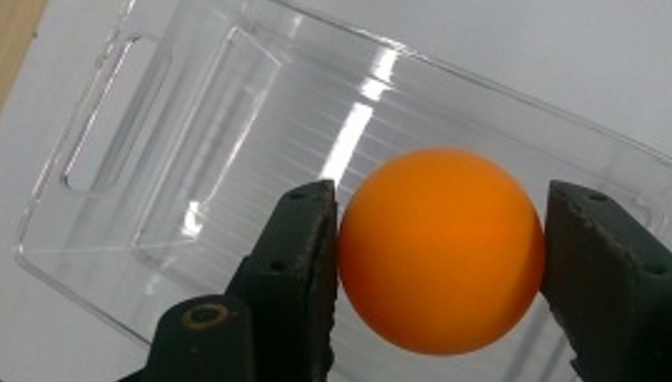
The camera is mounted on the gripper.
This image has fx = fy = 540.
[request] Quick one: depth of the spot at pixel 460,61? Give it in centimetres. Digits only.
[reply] 28.2
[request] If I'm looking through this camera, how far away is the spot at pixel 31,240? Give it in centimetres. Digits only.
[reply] 27.2
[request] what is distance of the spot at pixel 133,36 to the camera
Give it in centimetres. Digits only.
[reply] 26.6
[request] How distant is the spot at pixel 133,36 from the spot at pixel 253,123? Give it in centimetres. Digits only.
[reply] 7.8
